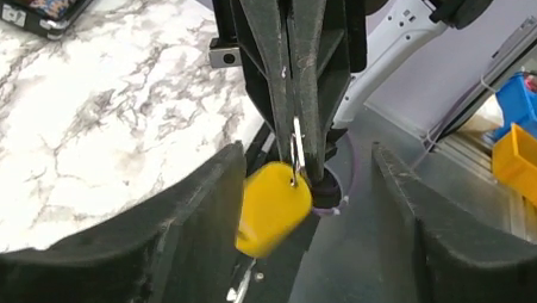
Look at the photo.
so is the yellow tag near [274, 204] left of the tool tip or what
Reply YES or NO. YES.
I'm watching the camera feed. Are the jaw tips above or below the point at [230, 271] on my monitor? Above.
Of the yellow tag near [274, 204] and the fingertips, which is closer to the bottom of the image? The yellow tag near [274, 204].
